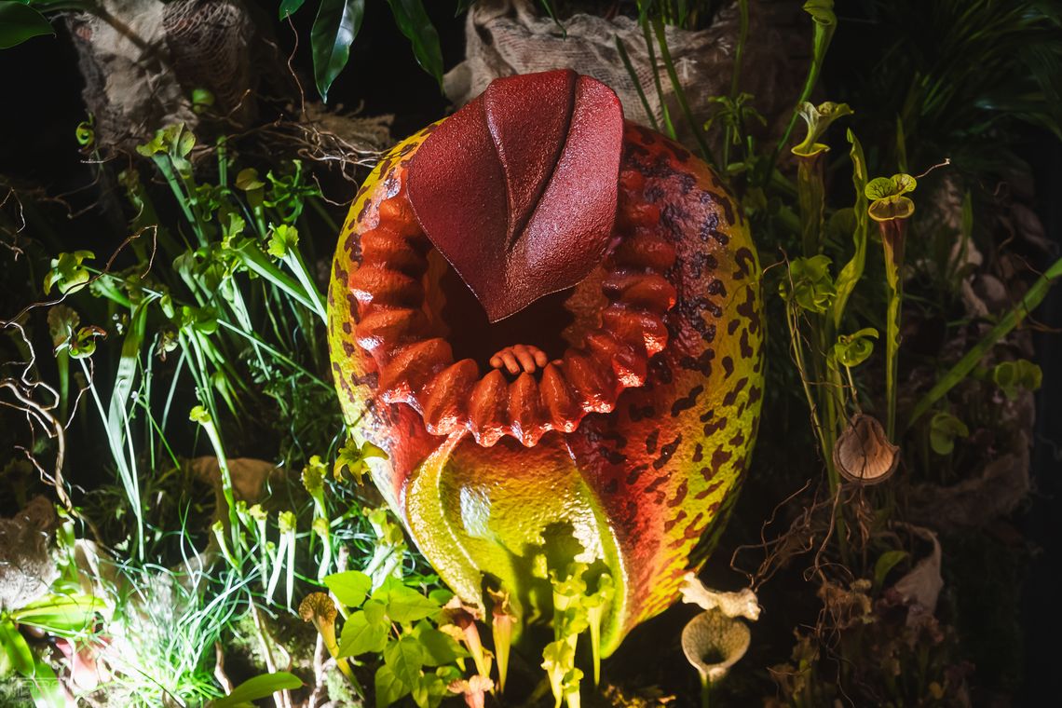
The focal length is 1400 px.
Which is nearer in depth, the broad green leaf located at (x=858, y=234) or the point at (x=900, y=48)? the broad green leaf located at (x=858, y=234)
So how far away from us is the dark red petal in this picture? 1.79 metres
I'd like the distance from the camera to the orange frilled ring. 1.71 metres
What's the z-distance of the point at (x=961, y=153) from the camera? 2.55 metres
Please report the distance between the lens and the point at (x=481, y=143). 1.79 metres
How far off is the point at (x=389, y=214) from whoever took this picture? 1.79 metres
